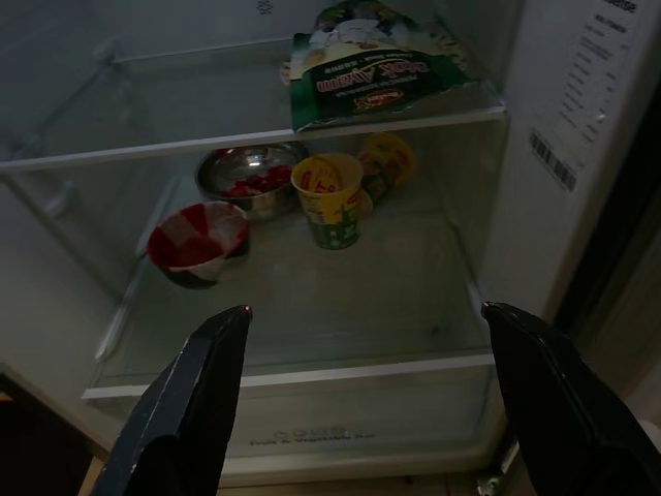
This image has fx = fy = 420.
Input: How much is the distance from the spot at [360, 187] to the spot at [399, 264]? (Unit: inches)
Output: distance from the spot at [360, 187] to the spot at [399, 264] is roughly 5.2 inches
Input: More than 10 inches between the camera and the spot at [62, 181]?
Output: Yes
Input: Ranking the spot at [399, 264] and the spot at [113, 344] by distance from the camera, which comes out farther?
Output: Ranking the spot at [399, 264] and the spot at [113, 344] by depth, the farther comes out as the spot at [399, 264].
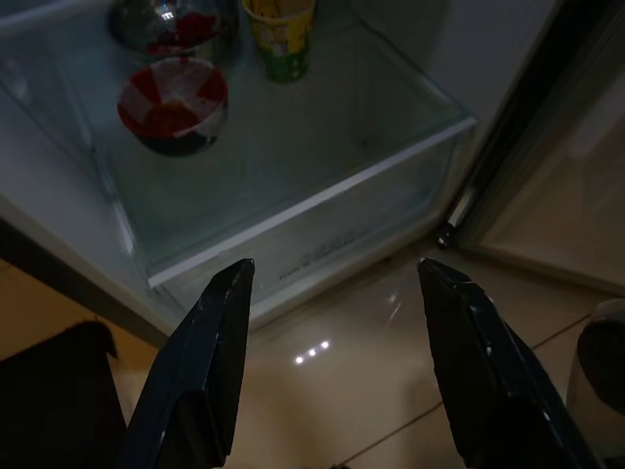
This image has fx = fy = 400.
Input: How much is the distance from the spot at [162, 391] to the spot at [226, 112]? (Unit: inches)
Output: distance from the spot at [162, 391] to the spot at [226, 112] is roughly 16.6 inches
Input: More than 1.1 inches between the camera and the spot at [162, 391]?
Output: Yes
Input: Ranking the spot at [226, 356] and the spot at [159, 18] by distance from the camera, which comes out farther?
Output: Ranking the spot at [226, 356] and the spot at [159, 18] by depth, the farther comes out as the spot at [159, 18].
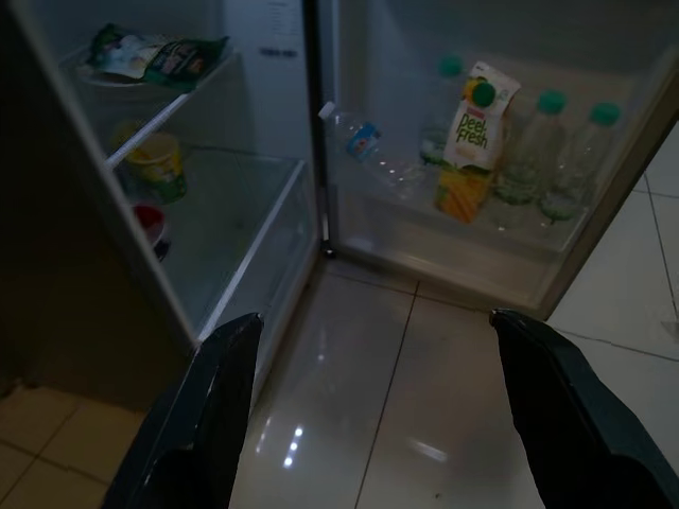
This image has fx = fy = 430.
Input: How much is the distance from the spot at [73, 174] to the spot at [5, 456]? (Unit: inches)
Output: distance from the spot at [73, 174] to the spot at [5, 456] is roughly 29.2 inches
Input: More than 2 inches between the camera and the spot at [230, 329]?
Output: Yes
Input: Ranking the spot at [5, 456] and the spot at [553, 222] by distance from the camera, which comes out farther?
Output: Ranking the spot at [5, 456] and the spot at [553, 222] by depth, the farther comes out as the spot at [5, 456].
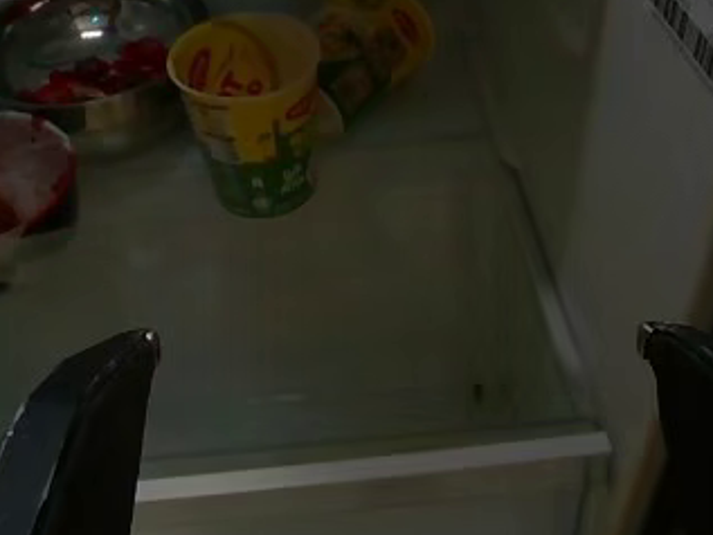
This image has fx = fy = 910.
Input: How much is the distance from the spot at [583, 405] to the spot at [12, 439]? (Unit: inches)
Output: distance from the spot at [583, 405] to the spot at [12, 439] is roughly 16.1 inches
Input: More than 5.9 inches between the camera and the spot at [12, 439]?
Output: No
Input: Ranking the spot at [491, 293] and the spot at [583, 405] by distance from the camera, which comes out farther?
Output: Ranking the spot at [491, 293] and the spot at [583, 405] by depth, the farther comes out as the spot at [491, 293].
